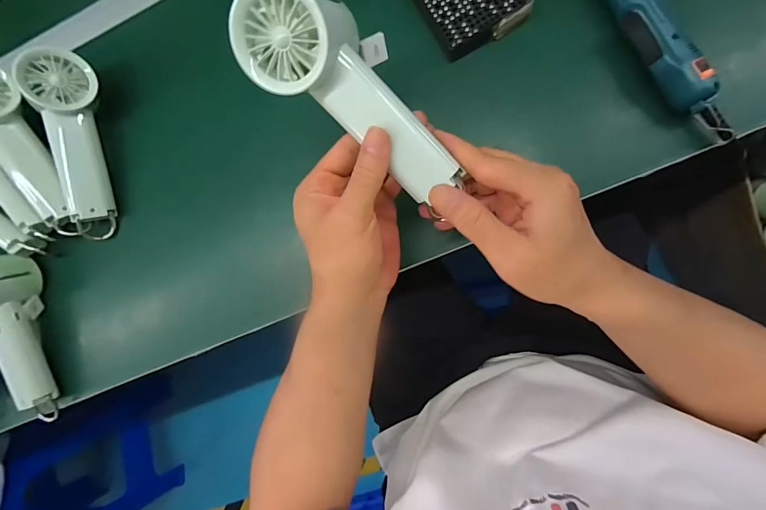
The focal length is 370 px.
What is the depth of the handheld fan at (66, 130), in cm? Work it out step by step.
Endpoints: (35, 46), (113, 235)
Physical size ≈ 21.7 cm
Size in the image = √((113 − 35)² + (235 − 46)²) = 204 px
Depth = focal length × physical size / size in the image = 370 × 21.7 / 204 = 39.4 cm
